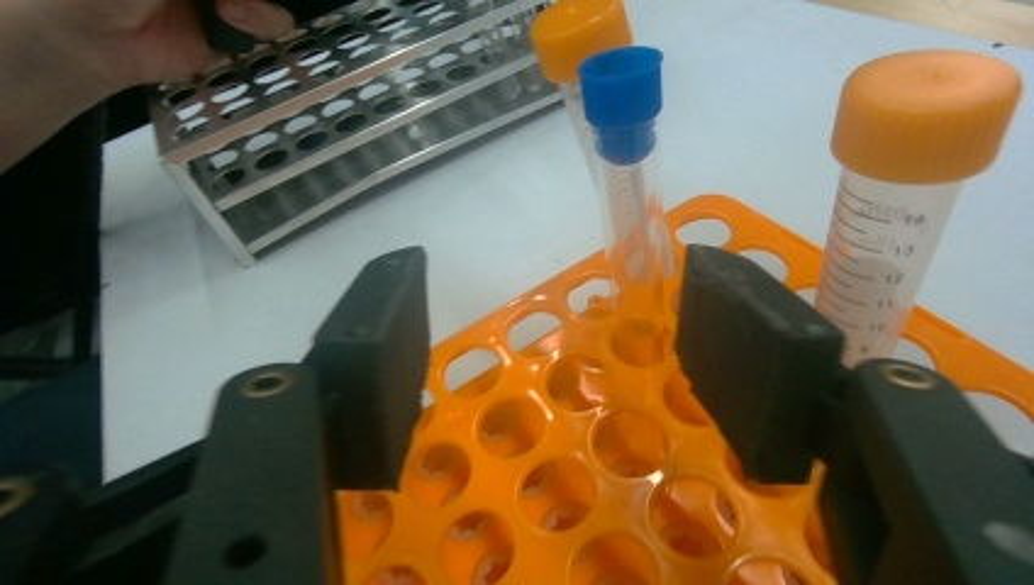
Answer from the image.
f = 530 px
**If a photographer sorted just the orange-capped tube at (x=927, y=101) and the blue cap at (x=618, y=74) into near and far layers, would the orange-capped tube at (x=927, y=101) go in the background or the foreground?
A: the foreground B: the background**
A

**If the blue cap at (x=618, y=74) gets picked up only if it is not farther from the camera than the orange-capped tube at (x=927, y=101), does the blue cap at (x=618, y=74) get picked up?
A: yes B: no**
B

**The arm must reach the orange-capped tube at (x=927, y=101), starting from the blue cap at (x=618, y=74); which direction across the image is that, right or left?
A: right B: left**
A

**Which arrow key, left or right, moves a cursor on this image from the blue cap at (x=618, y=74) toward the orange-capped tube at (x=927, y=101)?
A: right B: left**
A

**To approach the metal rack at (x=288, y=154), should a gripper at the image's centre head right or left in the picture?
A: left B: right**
A

